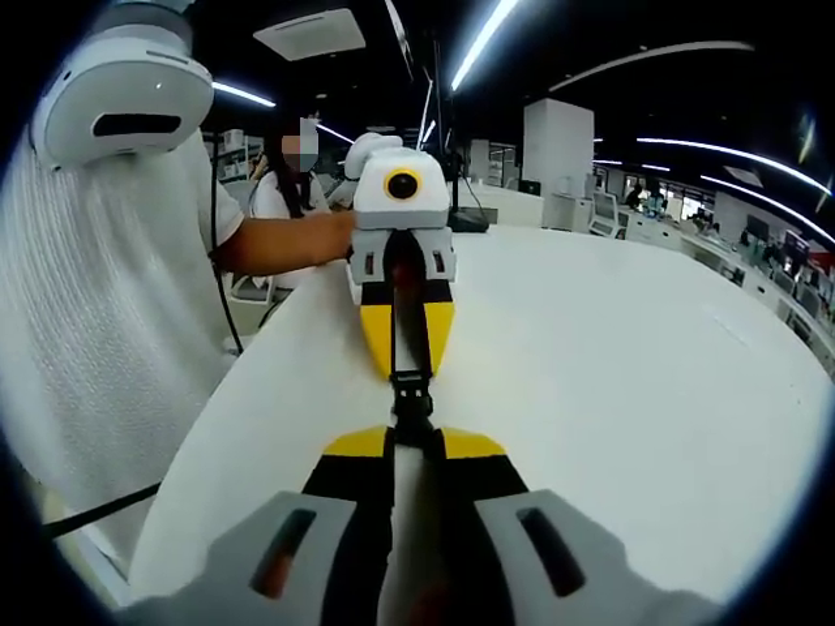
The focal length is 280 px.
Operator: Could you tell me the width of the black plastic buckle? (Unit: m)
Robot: 0.021
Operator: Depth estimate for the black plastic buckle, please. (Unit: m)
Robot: 0.141
